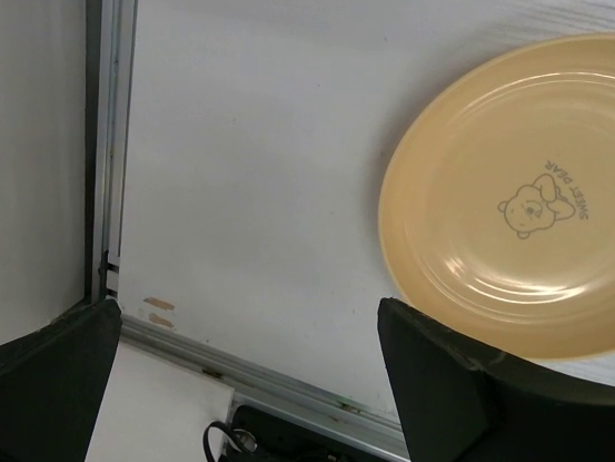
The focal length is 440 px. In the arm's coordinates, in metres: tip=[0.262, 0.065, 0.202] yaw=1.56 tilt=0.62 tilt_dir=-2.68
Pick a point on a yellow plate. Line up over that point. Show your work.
Yellow plate: at (504, 210)
Going straight down, the gripper lands at: (334, 198)
Error right in the image ≈ 0.112 m
Error up in the image ≈ 0.000 m
Image right, in the arm's axes = (cos(yaw), sin(yaw)) = (cos(1.56), sin(1.56)) = (0.011, 1.000)
Image up, in the arm's axes = (-sin(yaw), cos(yaw)) = (-1.000, 0.011)
Move = error right × image right + error up × image up = 0.112 × (0.011, 1.000) + 0.000 × (-1.000, 0.011) = (0.001, 0.112) m
New position = tip + move = (0.262, 0.065) + (0.001, 0.112) = (0.263, 0.177) m
Distance to move = √(0.001² + 0.112²) = 0.112 m
Already lined up (within 0.02 m)? 0.112 ≥ 0.02, so no
